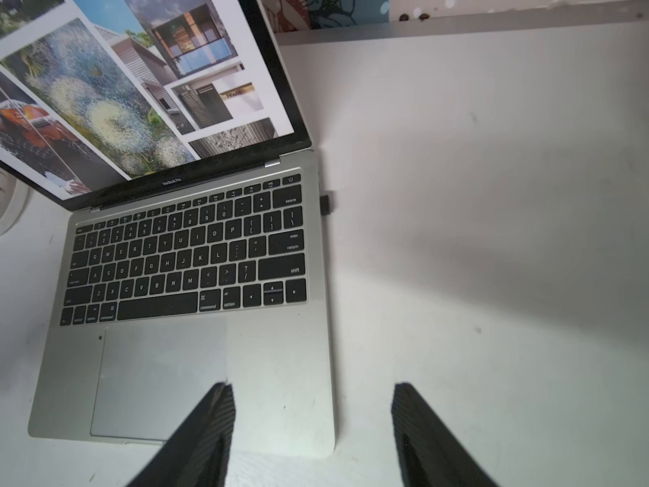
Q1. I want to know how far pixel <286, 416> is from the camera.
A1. 7.6 inches

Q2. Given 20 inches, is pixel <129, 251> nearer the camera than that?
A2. Yes

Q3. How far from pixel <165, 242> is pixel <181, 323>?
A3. 3.0 inches

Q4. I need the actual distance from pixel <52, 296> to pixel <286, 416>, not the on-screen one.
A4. 12.2 inches

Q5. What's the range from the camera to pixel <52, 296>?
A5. 11.8 inches

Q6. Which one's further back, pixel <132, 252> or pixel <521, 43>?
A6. Pixel <132, 252>

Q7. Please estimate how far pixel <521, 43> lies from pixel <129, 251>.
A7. 15.4 inches

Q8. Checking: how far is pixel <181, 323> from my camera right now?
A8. 9.2 inches

